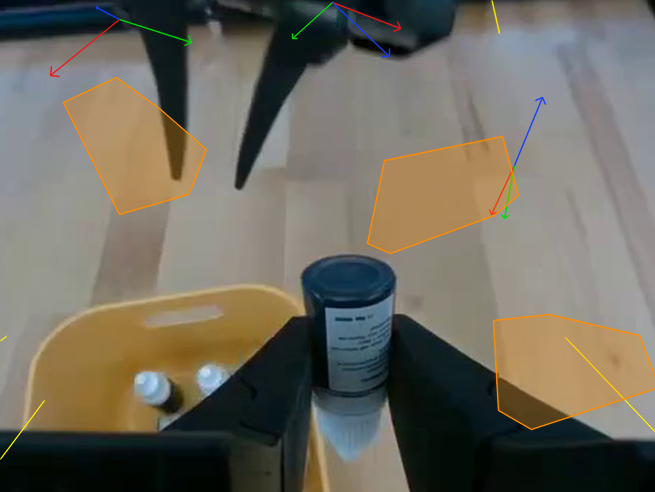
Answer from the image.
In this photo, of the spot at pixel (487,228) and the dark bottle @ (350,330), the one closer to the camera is the dark bottle @ (350,330).
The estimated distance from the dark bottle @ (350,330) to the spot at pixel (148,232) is 29.4 cm.
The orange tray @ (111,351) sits 25.3 cm from the camera.
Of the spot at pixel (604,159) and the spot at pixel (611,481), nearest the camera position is the spot at pixel (611,481).
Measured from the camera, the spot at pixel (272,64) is 19.9 cm away.
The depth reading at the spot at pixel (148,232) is 34.6 cm.
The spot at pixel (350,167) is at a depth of 36.9 cm.
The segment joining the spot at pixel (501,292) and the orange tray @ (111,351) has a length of 24.2 cm.
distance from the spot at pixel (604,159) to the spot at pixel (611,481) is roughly 37.9 cm
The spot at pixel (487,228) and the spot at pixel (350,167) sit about 11.0 cm from each other.
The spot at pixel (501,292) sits 31.5 cm from the camera.
